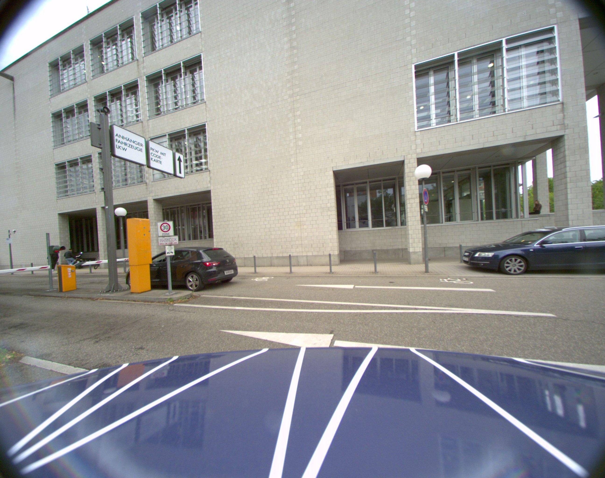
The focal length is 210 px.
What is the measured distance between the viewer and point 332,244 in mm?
10679

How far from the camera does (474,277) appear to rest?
7176 mm

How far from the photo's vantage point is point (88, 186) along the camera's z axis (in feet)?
56.0

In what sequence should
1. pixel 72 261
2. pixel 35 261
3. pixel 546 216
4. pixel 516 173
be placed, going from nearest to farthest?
pixel 516 173, pixel 546 216, pixel 72 261, pixel 35 261

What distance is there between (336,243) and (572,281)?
7653mm

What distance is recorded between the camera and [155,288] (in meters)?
7.02

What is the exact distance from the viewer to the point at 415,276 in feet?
25.5

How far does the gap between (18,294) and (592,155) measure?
72.8 ft

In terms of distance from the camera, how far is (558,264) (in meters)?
6.32

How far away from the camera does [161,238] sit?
18.9ft

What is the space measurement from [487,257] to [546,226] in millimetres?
9454

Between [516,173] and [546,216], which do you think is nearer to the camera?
[516,173]

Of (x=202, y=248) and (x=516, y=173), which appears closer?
(x=516, y=173)

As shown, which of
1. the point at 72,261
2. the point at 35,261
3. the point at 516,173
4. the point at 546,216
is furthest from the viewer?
the point at 35,261

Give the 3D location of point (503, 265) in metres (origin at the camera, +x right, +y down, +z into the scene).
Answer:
(6.37, 0.76, 6.78)

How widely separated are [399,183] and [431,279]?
6643 millimetres

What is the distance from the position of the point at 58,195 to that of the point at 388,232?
2624 centimetres

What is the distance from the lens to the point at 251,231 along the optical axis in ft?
39.7

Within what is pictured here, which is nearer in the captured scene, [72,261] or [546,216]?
[546,216]

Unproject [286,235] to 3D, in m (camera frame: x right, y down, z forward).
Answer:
(-0.93, -0.32, 11.47)

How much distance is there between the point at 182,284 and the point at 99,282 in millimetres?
7424

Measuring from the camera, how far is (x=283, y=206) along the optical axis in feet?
37.5

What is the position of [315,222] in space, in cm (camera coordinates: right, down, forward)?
(60, -96, 1090)
